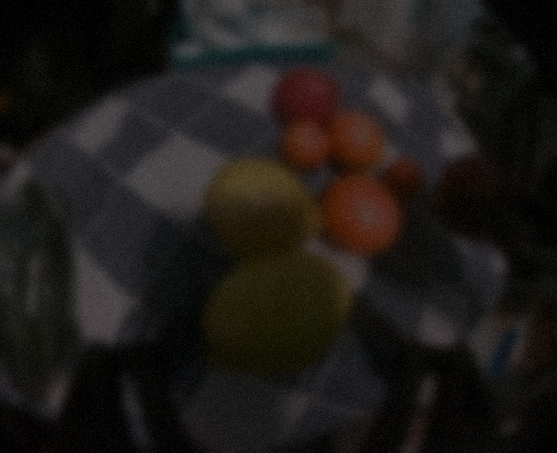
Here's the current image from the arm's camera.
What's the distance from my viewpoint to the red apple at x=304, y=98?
6.5 inches.
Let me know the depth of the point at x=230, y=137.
7.5 inches.
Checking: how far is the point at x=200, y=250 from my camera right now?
6.1 inches.
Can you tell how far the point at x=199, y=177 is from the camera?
6.8 inches.
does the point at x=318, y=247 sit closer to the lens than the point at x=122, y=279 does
No.
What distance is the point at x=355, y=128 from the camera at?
6.6 inches.
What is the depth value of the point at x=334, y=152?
7.2 inches.
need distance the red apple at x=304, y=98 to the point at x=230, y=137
3.2 inches.
